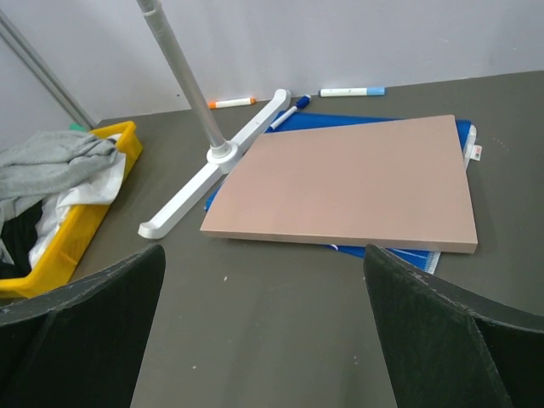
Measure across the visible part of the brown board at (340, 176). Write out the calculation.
True size ≈ 30.6 cm
Edges: (233, 170), (468, 184)
Size in pixels = √((468 - 233)² + (184 - 170)²) = 235 px
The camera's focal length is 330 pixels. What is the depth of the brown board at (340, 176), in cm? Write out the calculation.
Distance from the camera = focal length × true size / size in pixels = 330 × 30.6 / 235 = 43.0 cm
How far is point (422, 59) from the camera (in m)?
0.529
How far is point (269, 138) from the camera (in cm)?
56.0
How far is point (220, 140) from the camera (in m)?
0.536
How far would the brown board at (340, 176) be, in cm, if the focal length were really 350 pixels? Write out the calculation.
Distance from the camera = focal length × true size / size in pixels = 350 × 30.6 / 235 = 45.6 cm
